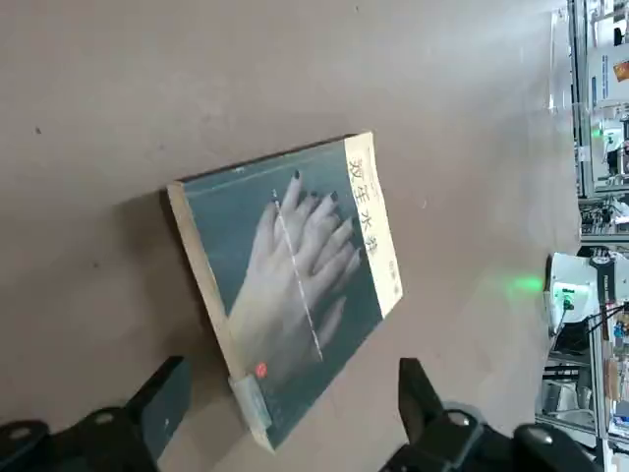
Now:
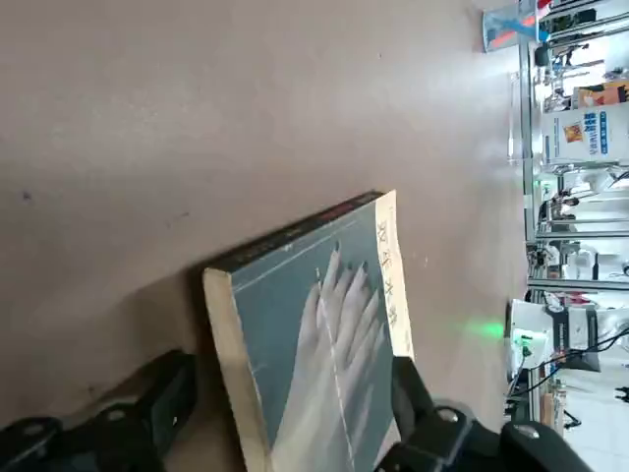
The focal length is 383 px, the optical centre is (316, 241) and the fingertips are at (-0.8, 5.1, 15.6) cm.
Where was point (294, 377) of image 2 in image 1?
[249, 270]
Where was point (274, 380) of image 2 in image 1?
[228, 268]
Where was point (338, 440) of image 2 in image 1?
[302, 330]
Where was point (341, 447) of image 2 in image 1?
[306, 338]
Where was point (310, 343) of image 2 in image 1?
[267, 248]
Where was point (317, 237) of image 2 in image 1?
[274, 165]
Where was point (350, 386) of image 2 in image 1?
[316, 293]
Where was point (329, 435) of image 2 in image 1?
[291, 324]
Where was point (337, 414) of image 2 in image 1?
[301, 311]
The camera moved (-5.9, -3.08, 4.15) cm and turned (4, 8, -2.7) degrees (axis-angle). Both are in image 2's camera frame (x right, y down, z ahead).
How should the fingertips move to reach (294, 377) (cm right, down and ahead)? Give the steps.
In image 1: (249, 270)
Lens distortion: small
Corrected for the turn = (249, 270) rotated by (-4, -8, 2.7) degrees = (189, 294)
Disparity in x = 189 − 294 = -105 px
Pixels from centre = 189 − 316 = -127 px
Depth = (focal length × move right − pixels from centre × move ahead) / disparity = (383 × (-5.9) − (-127) × 4.15) / (-105) = (-2259.7 − (-527.05)) / (-105) = -1732.65 / (-105) = 16.5 cm
Right of the camera = (x − centre x) × depth / focal length = (294 − 316) × 16.5 / 383 = -0.9 cm
Down from the camera = (y − centre y) × depth / focal length = (377 − 241) × 16.5 / 383 = 5.9 cm
Offset = (right, down, depth) − fingertips = (-0.9, 5.9, 16.5) − (-0.8, 5.1, 15.6) = (-0.1, 0.8, 0.9) cm
Between the fingers? maybe
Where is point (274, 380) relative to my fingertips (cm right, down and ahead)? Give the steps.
In image 1: (228, 268)
Lens distortion: small
Corrected for the turn = (228, 268) rotated by (-4, -8, 2.7) degrees = (167, 291)
Disparity in x = 167 − 274 = -107 px
Pixels from centre = 167 − 316 = -149 px
Depth = (focal length × move right − pixels from centre × move ahead) / disparity = (383 × (-5.9) − (-149) × 4.15) / (-107) = (-2259.7 − (-618.35)) / (-107) = -1641.35 / (-107) = 15.3 cm
Right of the camera = (x − centre x) × depth / focal length = (274 − 316) × 15.3 / 383 = -1.7 cm
Down from the camera = (y − centre y) × depth / focal length = (380 − 241) × 15.3 / 383 = 5.6 cm
Offset = (right, down, depth) − fingertips = (-1.7, 5.6, 15.3) − (-0.8, 5.1, 15.6) = (-0.9, 0.5, -0.3) cm
Between the fingers? yes
